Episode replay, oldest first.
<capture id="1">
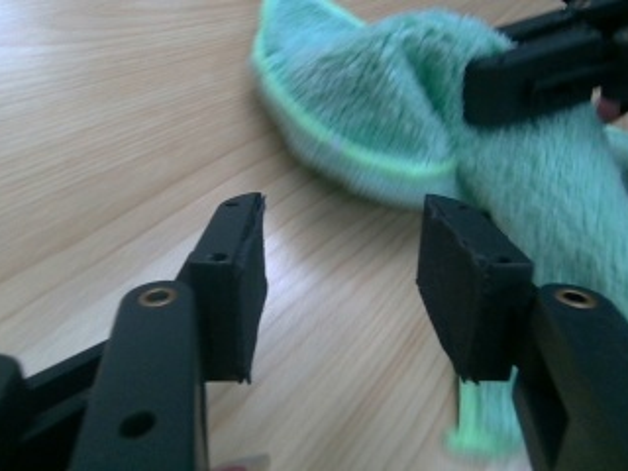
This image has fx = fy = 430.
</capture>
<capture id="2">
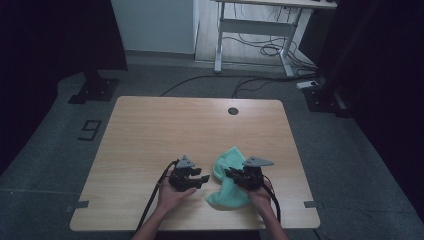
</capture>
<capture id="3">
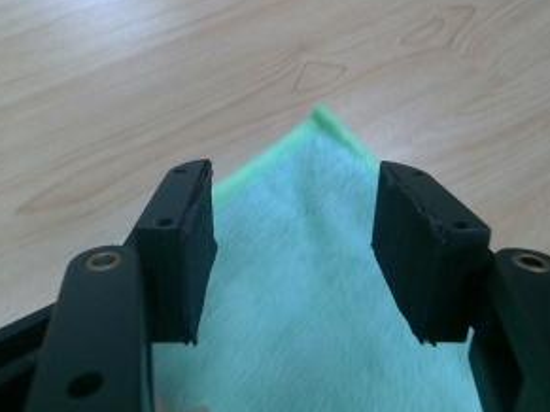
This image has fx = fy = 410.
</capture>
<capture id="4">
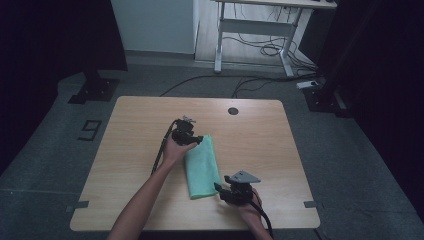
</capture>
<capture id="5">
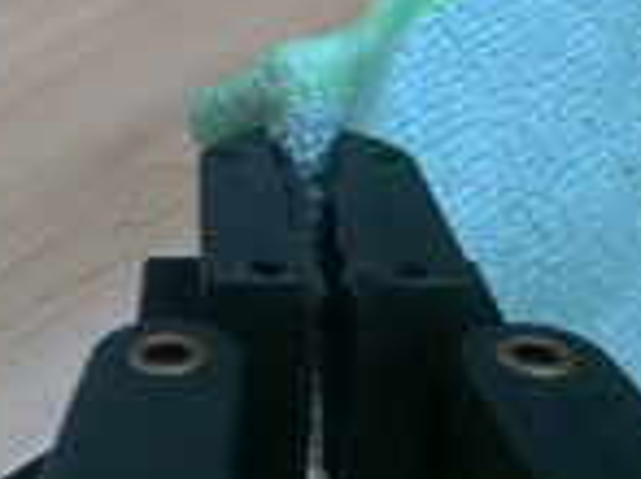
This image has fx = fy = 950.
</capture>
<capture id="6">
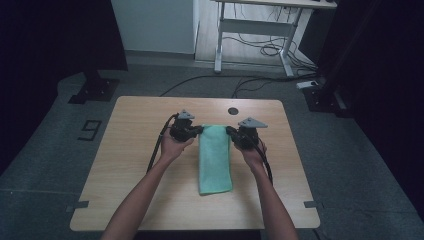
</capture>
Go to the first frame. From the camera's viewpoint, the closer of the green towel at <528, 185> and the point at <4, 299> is the point at <4, 299>.
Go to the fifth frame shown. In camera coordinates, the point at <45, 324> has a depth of 21.3 centimeters.
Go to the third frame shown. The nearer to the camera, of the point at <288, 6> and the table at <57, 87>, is the table at <57, 87>.
